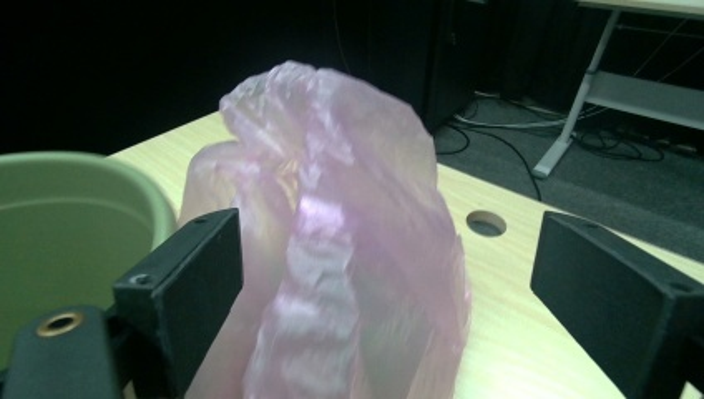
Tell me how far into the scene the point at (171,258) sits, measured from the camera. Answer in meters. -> 0.07
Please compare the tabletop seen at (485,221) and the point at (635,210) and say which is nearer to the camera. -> tabletop seen at (485,221)
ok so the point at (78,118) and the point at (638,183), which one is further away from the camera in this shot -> point at (638,183)
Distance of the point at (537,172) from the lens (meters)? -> 1.59
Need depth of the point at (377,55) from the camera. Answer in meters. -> 1.62
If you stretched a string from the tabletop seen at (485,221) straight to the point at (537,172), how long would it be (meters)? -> 1.30
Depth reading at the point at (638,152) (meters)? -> 1.75
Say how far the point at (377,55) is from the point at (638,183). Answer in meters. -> 1.27
